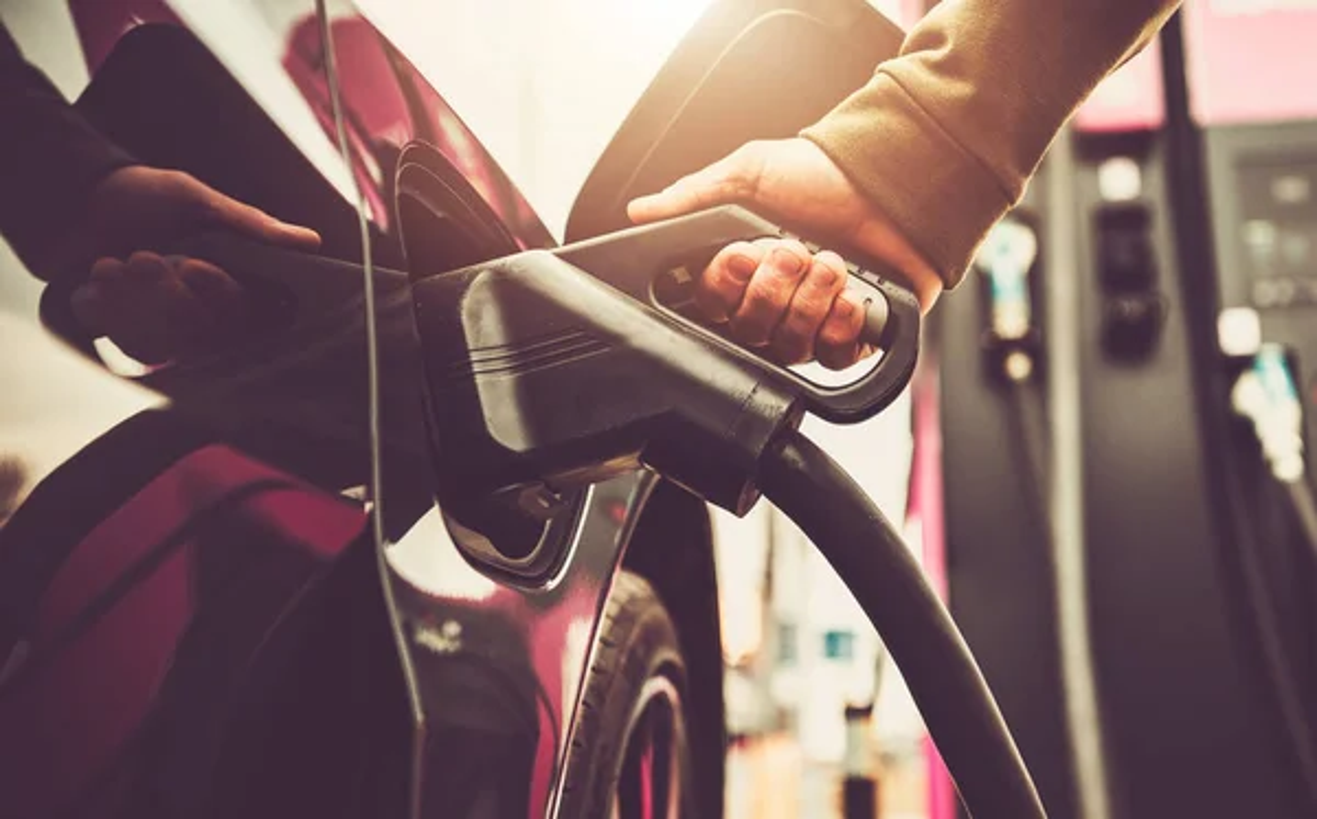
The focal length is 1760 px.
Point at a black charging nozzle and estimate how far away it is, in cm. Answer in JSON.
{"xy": [622, 367], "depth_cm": 84.7}
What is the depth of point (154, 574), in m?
0.641
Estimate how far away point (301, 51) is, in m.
0.726
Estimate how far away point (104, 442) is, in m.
0.630
